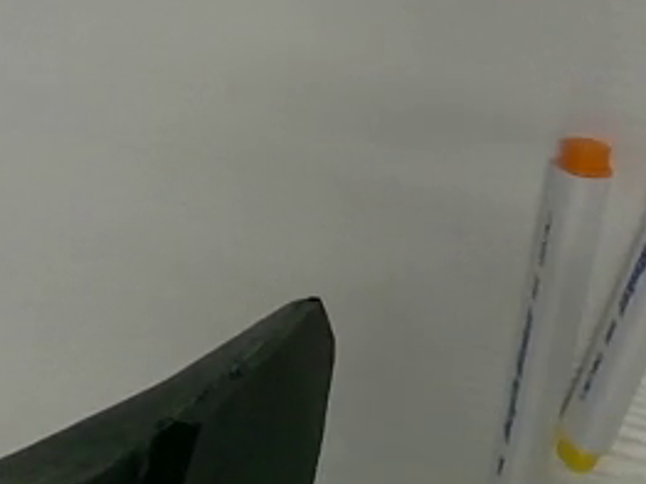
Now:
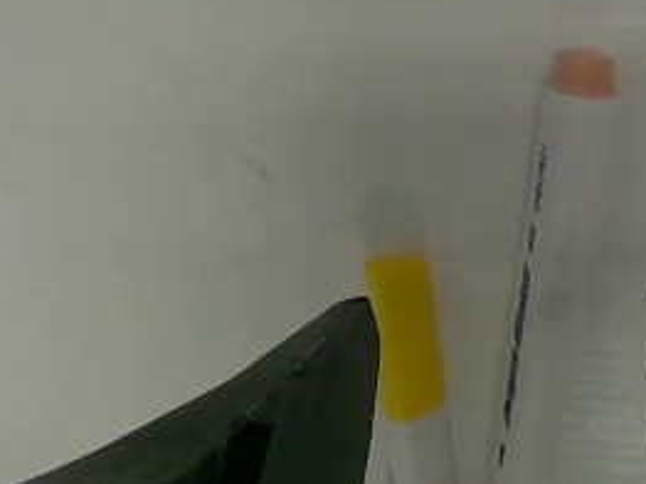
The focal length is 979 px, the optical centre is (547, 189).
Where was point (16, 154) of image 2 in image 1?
out of view
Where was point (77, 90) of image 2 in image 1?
out of view
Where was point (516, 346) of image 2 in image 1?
moved
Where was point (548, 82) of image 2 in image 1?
out of view
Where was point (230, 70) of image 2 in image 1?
out of view
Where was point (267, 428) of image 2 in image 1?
on the gripper
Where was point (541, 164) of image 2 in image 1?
out of view
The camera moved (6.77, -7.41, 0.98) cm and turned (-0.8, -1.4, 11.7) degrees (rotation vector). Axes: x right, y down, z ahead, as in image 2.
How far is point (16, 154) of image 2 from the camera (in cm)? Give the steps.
In image 1: out of view, so can't triangulate
Estimated depth ≈ 19.4 cm
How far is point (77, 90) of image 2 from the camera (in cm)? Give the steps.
In image 1: out of view, so can't triangulate
Estimated depth ≈ 19.0 cm
